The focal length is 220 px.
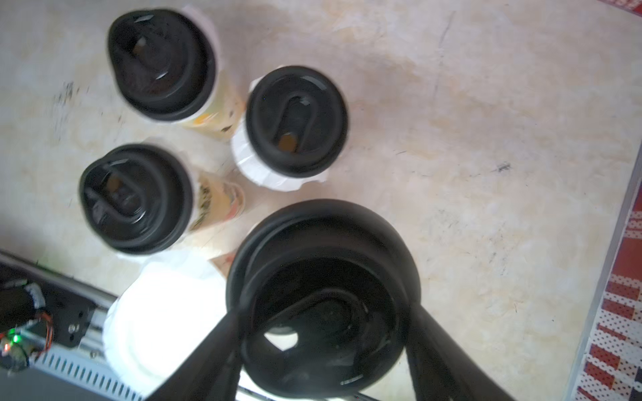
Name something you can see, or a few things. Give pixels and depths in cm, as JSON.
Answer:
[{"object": "loose black lid", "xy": [323, 302], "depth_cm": 9.0}]

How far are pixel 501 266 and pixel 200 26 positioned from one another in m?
0.496

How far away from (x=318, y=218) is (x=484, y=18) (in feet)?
1.603

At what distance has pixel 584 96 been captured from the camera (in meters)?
0.374

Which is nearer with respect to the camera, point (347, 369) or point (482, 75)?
point (347, 369)

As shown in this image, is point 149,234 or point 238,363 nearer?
point 238,363

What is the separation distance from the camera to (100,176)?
18.2cm

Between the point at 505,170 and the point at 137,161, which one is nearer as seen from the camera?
the point at 137,161

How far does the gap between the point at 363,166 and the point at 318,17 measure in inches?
9.72

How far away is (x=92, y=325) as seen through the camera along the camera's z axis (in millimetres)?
361

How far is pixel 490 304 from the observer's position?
363 mm

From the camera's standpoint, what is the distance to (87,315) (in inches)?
13.98

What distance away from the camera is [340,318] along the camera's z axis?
0.092 metres

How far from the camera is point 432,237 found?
0.366 metres

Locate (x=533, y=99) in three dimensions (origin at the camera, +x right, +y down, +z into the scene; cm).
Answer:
(35.1, -15.2, 37.3)

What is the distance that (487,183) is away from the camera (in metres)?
0.368

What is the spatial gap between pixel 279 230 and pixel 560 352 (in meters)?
0.531

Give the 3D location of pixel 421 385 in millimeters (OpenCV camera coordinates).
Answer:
(35, 62, 80)
